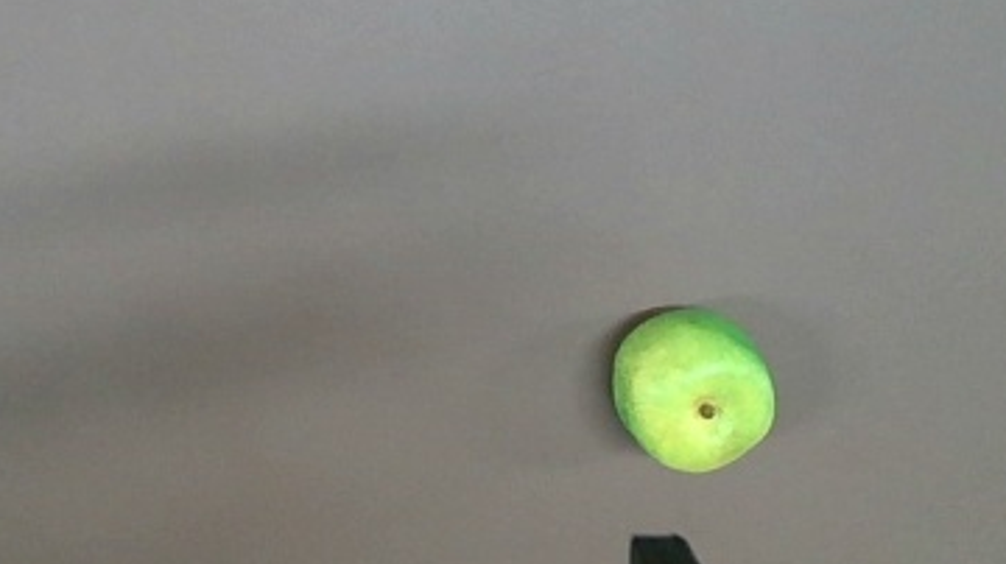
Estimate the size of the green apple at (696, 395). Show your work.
Real size ≈ 8.1 cm
Edge pixels: (646, 319), (737, 456)
Apparent size = √((737 − 646)² + (456 − 319)²) = 164 px
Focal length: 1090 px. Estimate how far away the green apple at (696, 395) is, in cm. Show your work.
Depth = focal length × real size ÷ apparent size = 1090 × 8.1 ÷ 164 = 53.8 cm
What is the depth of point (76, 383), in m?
0.613
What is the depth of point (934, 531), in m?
0.617
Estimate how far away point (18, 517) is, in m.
0.627
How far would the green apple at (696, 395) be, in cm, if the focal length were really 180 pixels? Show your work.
Depth = focal length × real size ÷ apparent size = 180 × 8.1 ÷ 164 = 8.9 cm
